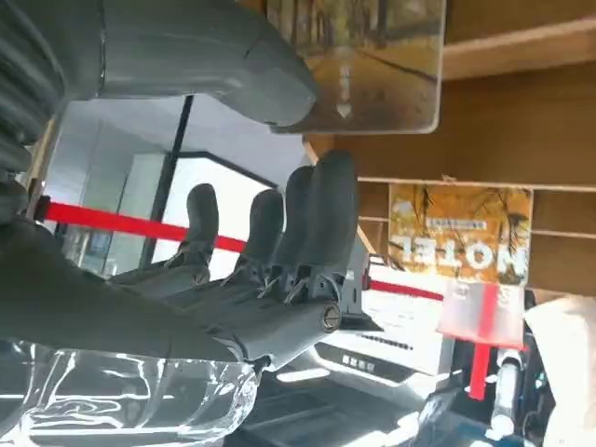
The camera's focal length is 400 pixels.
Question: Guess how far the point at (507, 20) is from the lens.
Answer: 0.095 m

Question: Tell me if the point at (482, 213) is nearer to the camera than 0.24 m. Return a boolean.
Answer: true

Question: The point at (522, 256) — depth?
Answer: 0.145 m

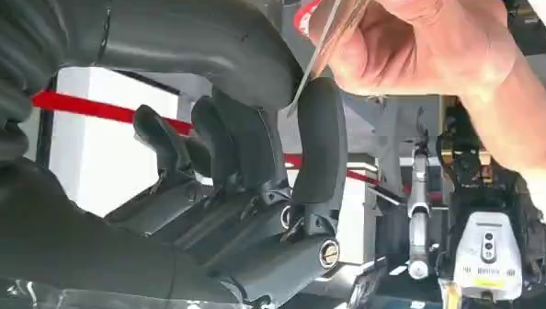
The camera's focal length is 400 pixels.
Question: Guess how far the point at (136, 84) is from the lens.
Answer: 2.849 m

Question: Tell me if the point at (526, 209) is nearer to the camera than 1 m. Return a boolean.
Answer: false

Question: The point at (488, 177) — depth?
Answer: 1.753 m

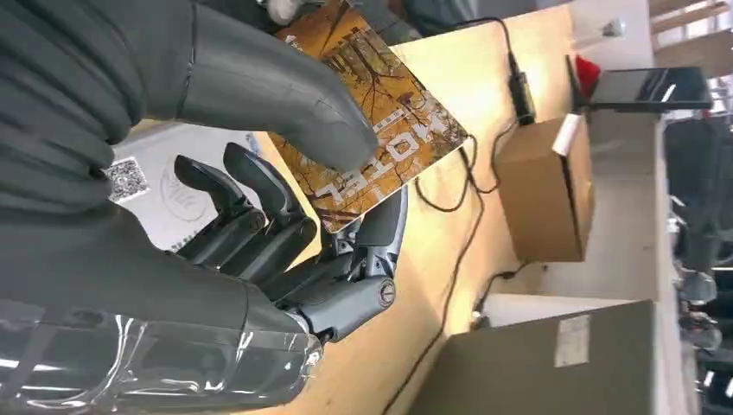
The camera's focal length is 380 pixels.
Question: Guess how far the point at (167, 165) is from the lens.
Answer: 0.238 m

